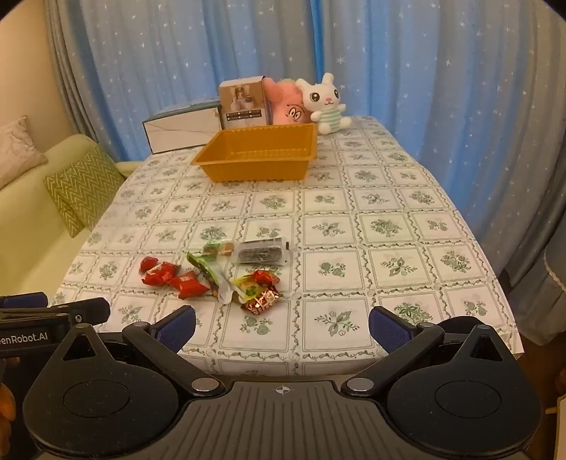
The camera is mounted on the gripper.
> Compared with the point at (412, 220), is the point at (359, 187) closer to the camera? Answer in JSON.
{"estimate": false}
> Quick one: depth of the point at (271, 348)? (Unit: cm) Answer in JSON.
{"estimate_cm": 30.3}
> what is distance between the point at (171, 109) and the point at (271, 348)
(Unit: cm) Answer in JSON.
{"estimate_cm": 87.5}
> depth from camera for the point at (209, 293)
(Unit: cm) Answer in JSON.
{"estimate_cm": 37.5}
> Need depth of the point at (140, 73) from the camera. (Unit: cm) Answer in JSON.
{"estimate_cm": 99.2}
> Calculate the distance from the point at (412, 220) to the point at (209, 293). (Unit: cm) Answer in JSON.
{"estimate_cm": 36.7}
